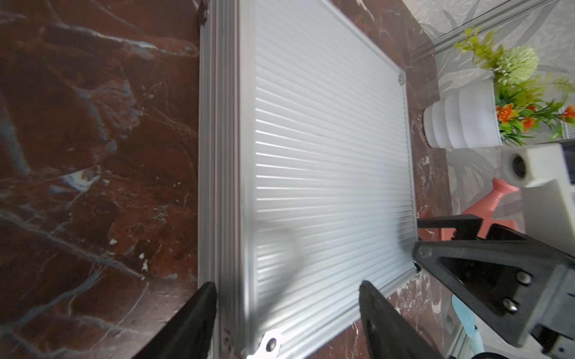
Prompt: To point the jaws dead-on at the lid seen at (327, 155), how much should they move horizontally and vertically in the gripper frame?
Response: 0.026 m to the right / 0.043 m up

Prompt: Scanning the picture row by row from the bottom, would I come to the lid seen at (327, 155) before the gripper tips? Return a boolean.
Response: False

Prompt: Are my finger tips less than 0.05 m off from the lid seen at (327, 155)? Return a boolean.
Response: False

